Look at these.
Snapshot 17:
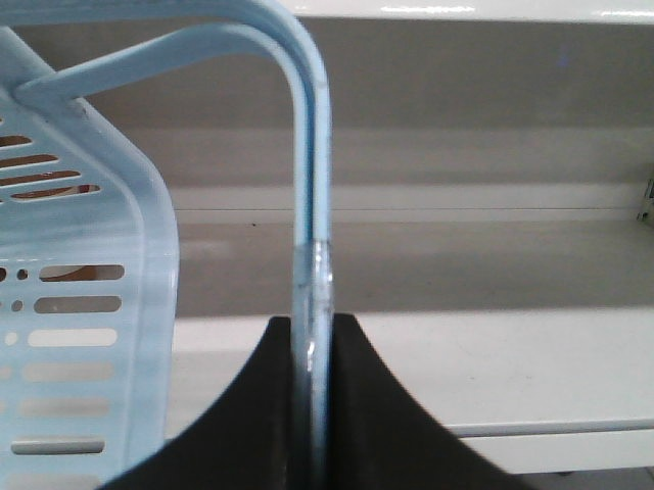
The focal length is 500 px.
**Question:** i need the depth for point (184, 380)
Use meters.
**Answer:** roughly 0.389 m

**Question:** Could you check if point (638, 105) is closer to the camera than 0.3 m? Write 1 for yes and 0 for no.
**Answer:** 0

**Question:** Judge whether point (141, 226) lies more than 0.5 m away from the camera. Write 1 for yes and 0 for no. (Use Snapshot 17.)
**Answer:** 0

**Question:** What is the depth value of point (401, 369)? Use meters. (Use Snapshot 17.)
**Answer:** roughly 0.420 m

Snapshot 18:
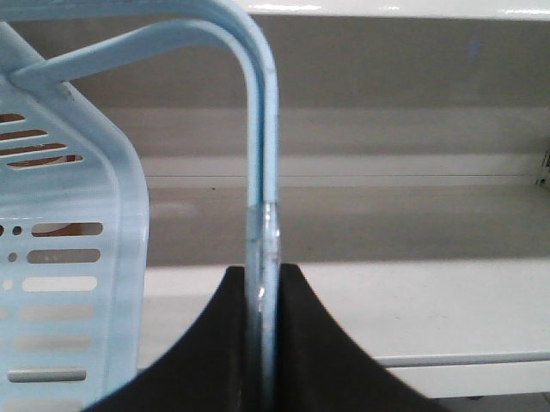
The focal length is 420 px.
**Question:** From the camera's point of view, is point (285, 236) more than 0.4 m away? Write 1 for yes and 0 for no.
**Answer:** 1

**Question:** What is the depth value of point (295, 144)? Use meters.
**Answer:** roughly 0.627 m

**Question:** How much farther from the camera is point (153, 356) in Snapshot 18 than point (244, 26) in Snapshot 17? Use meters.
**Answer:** 0.231 m

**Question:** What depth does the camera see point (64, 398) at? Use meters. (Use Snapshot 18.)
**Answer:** roughly 0.251 m

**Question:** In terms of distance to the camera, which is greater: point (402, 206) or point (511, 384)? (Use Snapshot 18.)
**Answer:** point (402, 206)

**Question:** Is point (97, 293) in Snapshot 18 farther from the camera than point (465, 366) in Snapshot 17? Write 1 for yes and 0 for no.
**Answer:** 0

